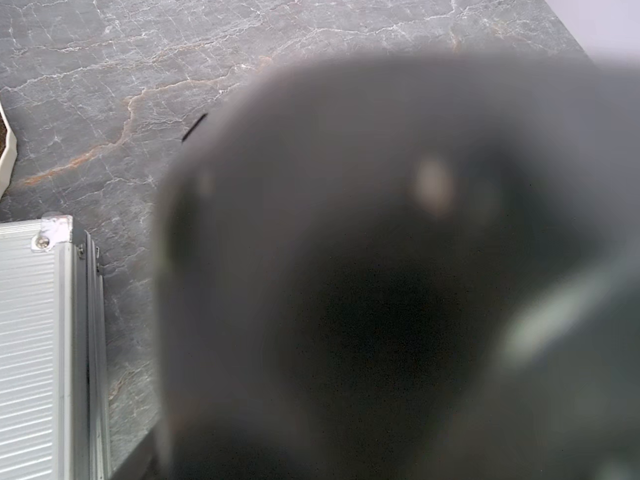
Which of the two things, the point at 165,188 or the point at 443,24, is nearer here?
the point at 165,188

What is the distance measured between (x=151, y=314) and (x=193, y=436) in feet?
0.382

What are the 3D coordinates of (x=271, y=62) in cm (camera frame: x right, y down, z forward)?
(-5.2, -17.4, 34.1)

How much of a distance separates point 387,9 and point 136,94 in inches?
12.96

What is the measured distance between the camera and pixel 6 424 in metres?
0.133

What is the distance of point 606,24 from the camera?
52.0 cm

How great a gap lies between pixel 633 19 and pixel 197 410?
0.691 m

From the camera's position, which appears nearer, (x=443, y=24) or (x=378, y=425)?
(x=378, y=425)

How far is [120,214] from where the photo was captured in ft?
0.785

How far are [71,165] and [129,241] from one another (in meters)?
0.077

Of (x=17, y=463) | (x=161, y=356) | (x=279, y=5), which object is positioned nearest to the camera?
(x=17, y=463)

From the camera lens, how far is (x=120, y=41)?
293 millimetres

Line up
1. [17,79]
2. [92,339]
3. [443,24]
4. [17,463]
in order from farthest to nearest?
1. [443,24]
2. [17,79]
3. [92,339]
4. [17,463]

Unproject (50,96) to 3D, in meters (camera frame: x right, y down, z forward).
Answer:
(-0.228, -0.114, 0.253)

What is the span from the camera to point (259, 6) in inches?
14.37

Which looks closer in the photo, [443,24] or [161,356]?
[161,356]

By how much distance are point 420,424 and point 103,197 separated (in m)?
0.252

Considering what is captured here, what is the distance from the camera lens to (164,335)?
202mm

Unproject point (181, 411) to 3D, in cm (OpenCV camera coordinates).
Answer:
(-7.0, 8.1, 16.3)

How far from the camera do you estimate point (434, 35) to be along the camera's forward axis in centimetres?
43.8

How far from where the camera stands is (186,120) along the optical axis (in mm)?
286

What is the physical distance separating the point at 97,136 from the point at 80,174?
36 mm

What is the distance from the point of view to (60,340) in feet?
0.489
